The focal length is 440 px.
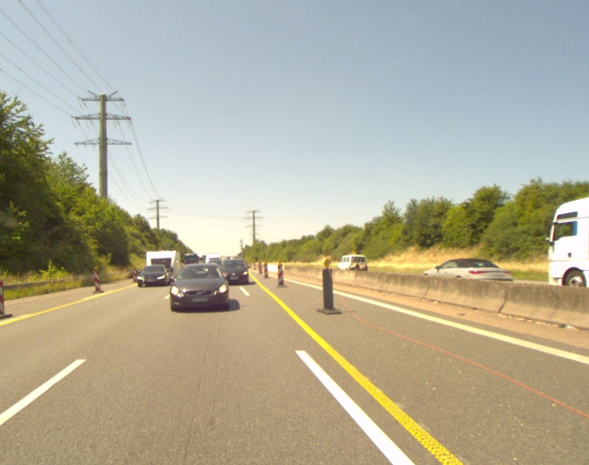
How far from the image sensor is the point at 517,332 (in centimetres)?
965

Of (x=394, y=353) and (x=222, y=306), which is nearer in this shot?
(x=394, y=353)

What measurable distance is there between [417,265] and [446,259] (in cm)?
346

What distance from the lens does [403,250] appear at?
75.4 meters

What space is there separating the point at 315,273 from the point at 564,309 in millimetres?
23155

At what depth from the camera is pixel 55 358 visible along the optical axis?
289 inches

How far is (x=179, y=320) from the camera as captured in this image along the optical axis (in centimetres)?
1182

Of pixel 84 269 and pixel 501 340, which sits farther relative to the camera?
pixel 84 269

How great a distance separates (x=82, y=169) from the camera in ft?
167

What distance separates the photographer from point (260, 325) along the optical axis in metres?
10.8

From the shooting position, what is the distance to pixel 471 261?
51.1 m

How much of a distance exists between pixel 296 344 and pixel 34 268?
28.2 meters

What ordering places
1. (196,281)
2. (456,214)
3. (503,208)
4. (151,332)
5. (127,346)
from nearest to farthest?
(127,346), (151,332), (196,281), (503,208), (456,214)

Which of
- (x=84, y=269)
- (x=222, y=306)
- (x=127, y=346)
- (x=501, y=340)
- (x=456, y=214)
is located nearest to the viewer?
(x=127, y=346)

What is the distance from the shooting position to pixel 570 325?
9449 millimetres

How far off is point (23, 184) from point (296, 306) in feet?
90.8

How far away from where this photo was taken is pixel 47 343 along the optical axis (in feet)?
28.5

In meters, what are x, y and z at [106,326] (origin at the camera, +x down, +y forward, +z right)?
(2.48, 10.90, -4.99)

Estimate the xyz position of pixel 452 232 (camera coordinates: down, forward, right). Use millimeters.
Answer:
(280, 62426, 19974)

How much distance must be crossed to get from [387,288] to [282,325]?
894 centimetres

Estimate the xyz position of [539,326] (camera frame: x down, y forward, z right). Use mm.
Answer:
(2044, 10158, 5039)

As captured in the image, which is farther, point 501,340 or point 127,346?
point 501,340

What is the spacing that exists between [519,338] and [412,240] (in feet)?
220
